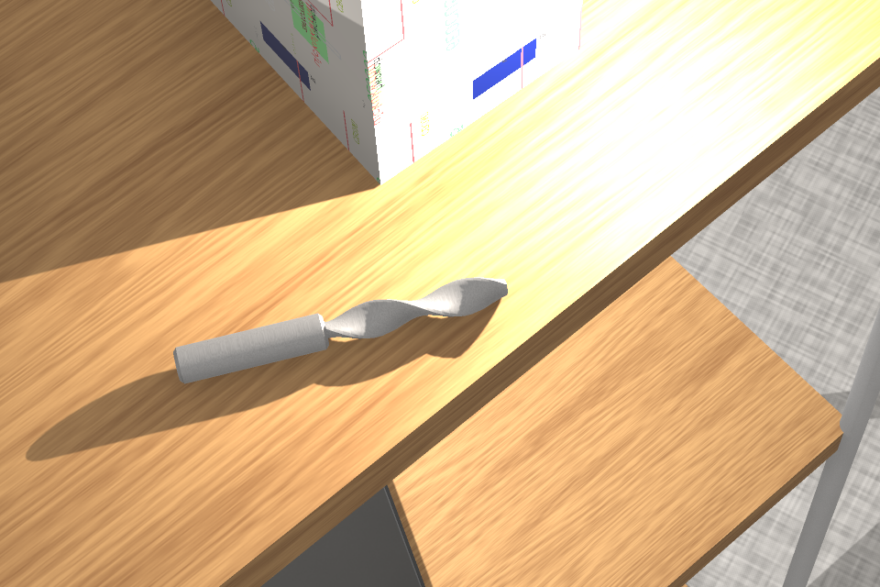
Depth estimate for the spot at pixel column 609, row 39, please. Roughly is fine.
Approx. 525 millimeters.
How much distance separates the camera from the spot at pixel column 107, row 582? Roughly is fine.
Approx. 457 millimeters.
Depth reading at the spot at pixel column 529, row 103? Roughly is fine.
Approx. 516 millimeters.
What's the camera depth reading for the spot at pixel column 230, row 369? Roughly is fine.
Approx. 477 millimeters.
